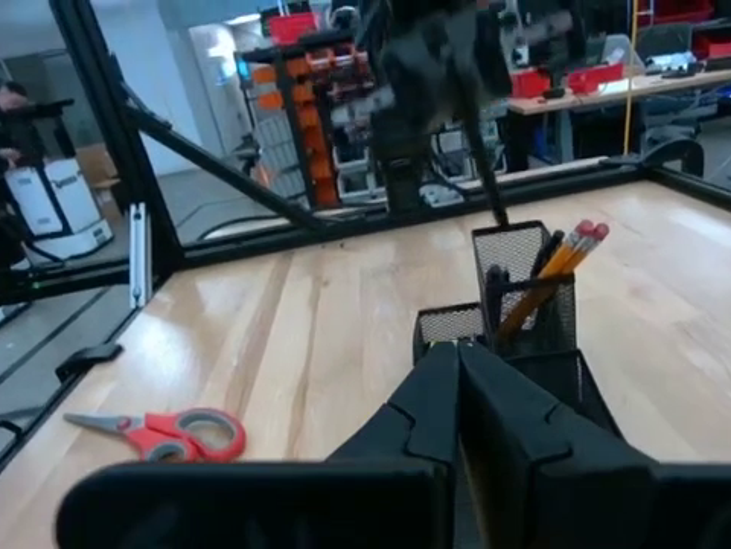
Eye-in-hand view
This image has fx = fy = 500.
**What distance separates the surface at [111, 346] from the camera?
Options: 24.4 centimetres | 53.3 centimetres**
53.3 centimetres

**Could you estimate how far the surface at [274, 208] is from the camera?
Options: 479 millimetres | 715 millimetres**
715 millimetres

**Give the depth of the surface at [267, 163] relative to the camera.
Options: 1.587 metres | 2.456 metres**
2.456 metres

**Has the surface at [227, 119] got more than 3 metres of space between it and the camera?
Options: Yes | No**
Yes

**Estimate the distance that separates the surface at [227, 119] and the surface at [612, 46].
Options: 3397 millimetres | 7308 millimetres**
3397 millimetres

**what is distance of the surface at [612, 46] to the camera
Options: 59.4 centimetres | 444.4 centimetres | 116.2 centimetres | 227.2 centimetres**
227.2 centimetres

